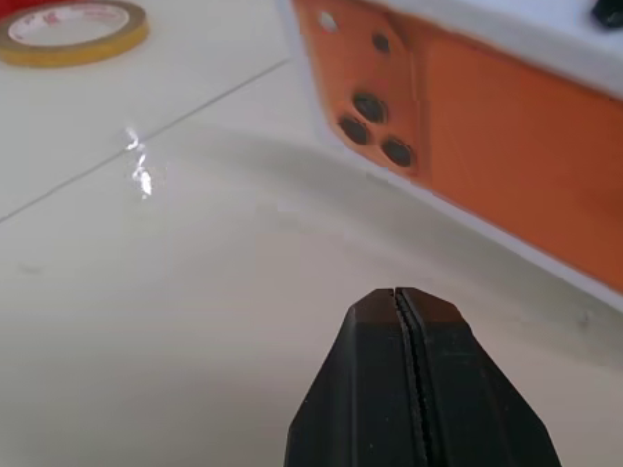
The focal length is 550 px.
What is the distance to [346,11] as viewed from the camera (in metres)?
0.17

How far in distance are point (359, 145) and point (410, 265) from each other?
51 millimetres

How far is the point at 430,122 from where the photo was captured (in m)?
0.17

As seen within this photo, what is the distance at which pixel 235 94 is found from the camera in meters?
0.33

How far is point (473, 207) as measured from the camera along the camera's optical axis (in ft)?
0.59

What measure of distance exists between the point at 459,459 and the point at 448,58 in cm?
11.6

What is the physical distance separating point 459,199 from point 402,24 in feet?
0.20

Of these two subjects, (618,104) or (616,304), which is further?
(616,304)

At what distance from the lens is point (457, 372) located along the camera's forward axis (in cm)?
6.7

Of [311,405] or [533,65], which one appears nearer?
[311,405]

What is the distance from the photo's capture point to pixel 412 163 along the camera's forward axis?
0.19 meters

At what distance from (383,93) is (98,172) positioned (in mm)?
167

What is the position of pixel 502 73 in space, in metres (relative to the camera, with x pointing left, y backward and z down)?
(-0.048, -0.135, -0.040)

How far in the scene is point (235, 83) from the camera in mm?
345

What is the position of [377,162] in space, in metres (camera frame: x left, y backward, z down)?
(-0.025, -0.207, -0.027)

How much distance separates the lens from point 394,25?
0.504 ft

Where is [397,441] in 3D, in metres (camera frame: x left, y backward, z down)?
(-0.009, -0.058, 0.023)

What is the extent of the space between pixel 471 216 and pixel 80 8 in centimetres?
39.3

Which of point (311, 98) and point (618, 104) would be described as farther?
point (311, 98)

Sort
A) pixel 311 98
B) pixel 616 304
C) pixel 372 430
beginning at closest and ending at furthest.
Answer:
pixel 372 430 → pixel 616 304 → pixel 311 98

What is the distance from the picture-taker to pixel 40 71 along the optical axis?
378 mm

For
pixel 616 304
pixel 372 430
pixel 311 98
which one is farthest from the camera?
pixel 311 98

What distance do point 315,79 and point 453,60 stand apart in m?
0.07
